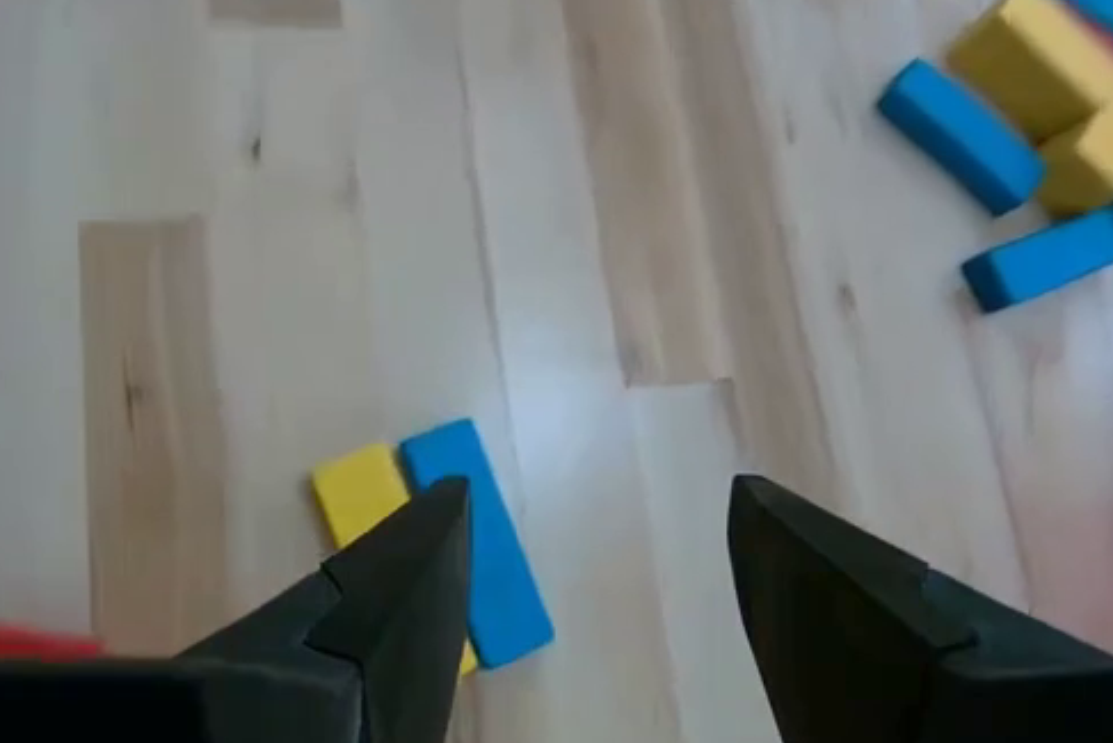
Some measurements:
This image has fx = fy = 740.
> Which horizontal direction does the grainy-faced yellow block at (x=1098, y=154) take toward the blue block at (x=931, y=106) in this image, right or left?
left
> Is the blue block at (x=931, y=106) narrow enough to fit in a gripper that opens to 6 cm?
Yes
